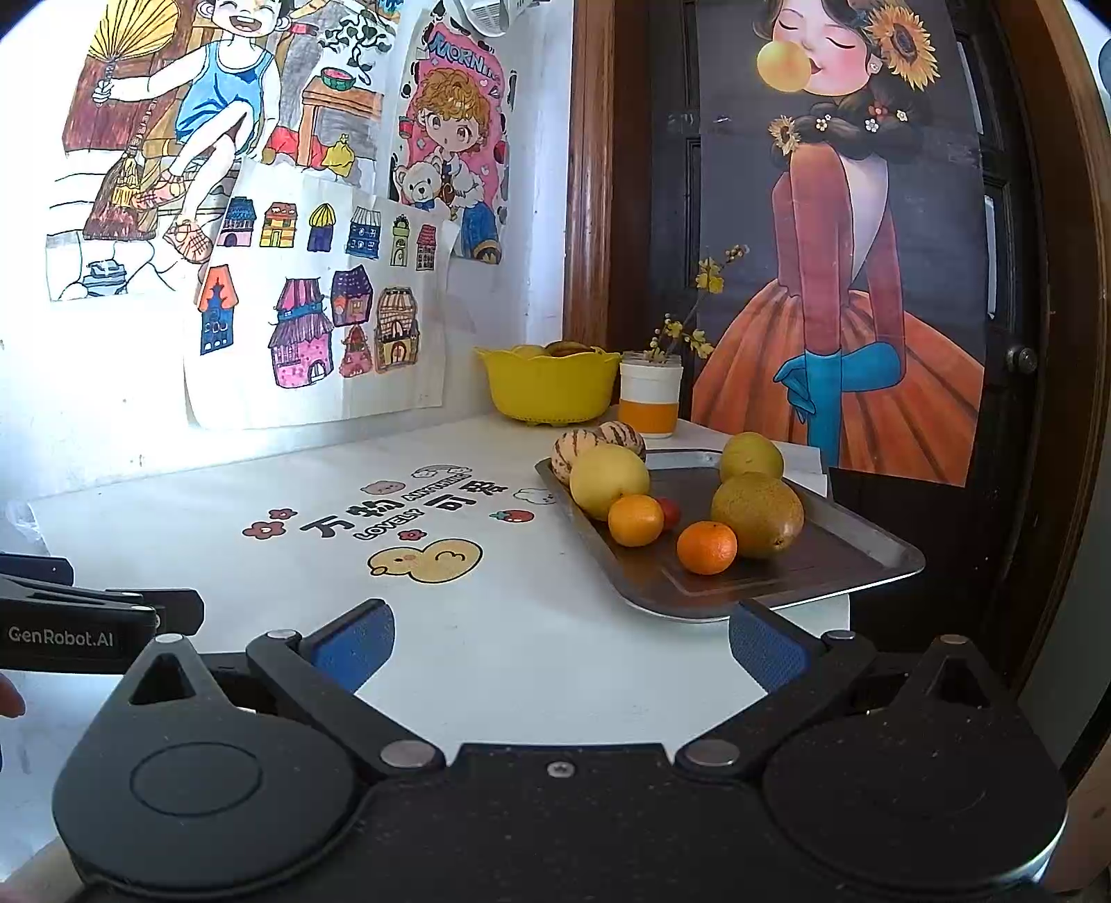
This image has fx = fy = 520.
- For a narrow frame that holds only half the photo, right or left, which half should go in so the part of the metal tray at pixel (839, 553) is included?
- right
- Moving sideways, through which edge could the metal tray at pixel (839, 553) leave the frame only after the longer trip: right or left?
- left
